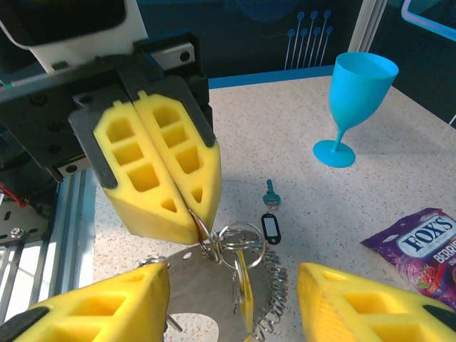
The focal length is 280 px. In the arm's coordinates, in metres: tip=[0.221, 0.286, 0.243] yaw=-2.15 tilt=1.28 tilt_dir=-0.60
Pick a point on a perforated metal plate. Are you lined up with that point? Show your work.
Perforated metal plate: pixel (192, 284)
Where the gripper would land if lowered vertically: below the image
Gap right in the image ≈ -0.016 m
Gap up in the image ≈ 0.012 m
Image right, in the arm's axes = (cos(yaw), sin(yaw)) = (cos(-2.15), sin(-2.15)) = (-0.547, -0.837)
Image up, in the arm's axes = (-sin(yaw), cos(yaw)) = (0.837, -0.547)
Move = gap right × image right + gap up × image up = -0.016 × (-0.547, -0.837) + 0.012 × (0.837, -0.547) = (0.019, 0.007) m
Target = tip + move = (0.221, 0.286) + (0.019, 0.007) = (0.240, 0.293) m
Length of the move = √(0.019² + 0.007²) = 0.02025 m
Lined up (within 0.02 m)? 0.02025 ≥ 0.02, so no
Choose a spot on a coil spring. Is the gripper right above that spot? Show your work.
Coil spring: pixel (275, 293)
Where the gripper would land if lowered vertically: below the image
Gap right in the image ≈ 0.024 m
Gap up in the image ≈ 0.014 m
Image right, in the arm's axes = (cos(yaw), sin(yaw)) = (cos(-2.15), sin(-2.15)) = (-0.547, -0.837)
Image up, in the arm's axes = (-sin(yaw), cos(yaw)) = (0.837, -0.547)
Move = gap right × image right + gap up × image up = 0.024 × (-0.547, -0.837) + 0.014 × (0.837, -0.547) = (-0.001, -0.028) m
Target = tip + move = (0.221, 0.286) + (-0.001, -0.028) = (0.220, 0.258) m
Length of the move = √((-0.001)² + (-0.028)²) = 0.028 m
Lined up (within 0.02 m)? 0.028 ≥ 0.02, so no
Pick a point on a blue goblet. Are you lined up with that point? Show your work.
Blue goblet: pixel (353, 106)
Where the gripper would land if lowered vertically: below the image
Gap right in the image ≈ 0.181 m
Gap up in the image ≈ 0.310 m
Image right, in the arm's axes = (cos(yaw), sin(yaw)) = (cos(-2.15), sin(-2.15)) = (-0.547, -0.837)
Image up, in the arm's axes = (-sin(yaw), cos(yaw)) = (0.837, -0.547)
Move = gap right × image right + gap up × image up = 0.181 × (-0.547, -0.837) + 0.310 × (0.837, -0.547) = (0.160, -0.321) m
Target = tip + move = (0.221, 0.286) + (0.160, -0.321) = (0.381, -0.035) m
Length of the move = √(0.160² + (-0.321)²) = 0.359 m
Lined up (within 0.02 m)? 0.359 ≥ 0.02, so no
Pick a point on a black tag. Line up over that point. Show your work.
Black tag: pixel (270, 216)
Where the gripper would land if lowered vertically: below the image
Gap right in the image ≈ 0.068 m
Gap up in the image ≈ 0.205 m
Image right, in the arm's axes = (cos(yaw), sin(yaw)) = (cos(-2.15), sin(-2.15)) = (-0.547, -0.837)
Image up, in the arm's axes = (-sin(yaw), cos(yaw)) = (0.837, -0.547)
Move = gap right × image right + gap up × image up = 0.068 × (-0.547, -0.837) + 0.205 × (0.837, -0.547) = (0.134, -0.169) m
Target = tip + move = (0.221, 0.286) + (0.134, -0.169) = (0.355, 0.117) m
Length of the move = √(0.134² + (-0.169)²) = 0.216 m
Lined up to begin with (within 0.02 m)? 0.216 ≥ 0.02, so no
